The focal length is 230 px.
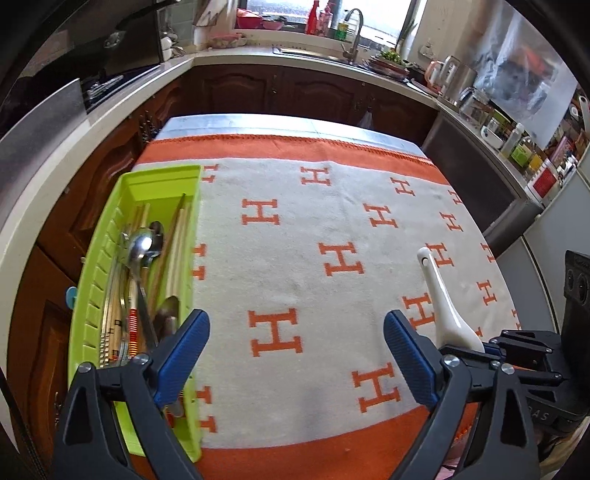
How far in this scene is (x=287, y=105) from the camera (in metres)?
0.783

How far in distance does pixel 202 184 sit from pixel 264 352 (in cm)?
23.5

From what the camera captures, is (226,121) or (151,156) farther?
(226,121)

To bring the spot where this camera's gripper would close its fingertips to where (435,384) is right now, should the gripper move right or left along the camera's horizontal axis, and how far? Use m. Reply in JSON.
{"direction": "right", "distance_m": 0.050}

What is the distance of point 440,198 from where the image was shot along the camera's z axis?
0.391 m

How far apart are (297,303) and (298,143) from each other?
303 mm

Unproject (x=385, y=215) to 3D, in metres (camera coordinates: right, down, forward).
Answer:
(0.138, -0.053, 0.319)

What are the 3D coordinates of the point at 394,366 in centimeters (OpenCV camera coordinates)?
(10.3, 11.8, 19.4)

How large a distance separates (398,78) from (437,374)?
1.269 metres

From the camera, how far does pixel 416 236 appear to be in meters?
0.307

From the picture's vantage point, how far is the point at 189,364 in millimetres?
90

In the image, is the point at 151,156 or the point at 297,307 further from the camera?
the point at 151,156

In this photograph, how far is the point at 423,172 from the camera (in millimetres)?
436

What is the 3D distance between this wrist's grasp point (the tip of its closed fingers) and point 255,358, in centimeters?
8.7

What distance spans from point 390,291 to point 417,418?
6.05 inches

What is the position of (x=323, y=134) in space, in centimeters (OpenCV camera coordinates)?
(6.5, -25.2, 44.5)

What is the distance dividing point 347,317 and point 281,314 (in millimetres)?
68

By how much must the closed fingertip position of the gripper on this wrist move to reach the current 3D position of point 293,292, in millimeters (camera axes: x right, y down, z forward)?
(0, 7, 95)

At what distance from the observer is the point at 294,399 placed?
0.166 meters

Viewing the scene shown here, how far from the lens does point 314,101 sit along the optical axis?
2.562 ft

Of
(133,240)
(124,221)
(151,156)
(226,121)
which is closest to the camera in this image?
(133,240)

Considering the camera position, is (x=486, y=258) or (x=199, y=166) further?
(x=486, y=258)

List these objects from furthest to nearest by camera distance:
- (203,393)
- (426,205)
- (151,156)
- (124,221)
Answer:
1. (426,205)
2. (151,156)
3. (124,221)
4. (203,393)

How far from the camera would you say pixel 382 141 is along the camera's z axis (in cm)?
49.0

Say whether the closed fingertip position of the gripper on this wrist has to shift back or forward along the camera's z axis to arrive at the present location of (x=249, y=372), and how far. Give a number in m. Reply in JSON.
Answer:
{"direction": "forward", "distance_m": 0.044}

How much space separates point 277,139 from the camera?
388 mm

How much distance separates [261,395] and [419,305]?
204mm
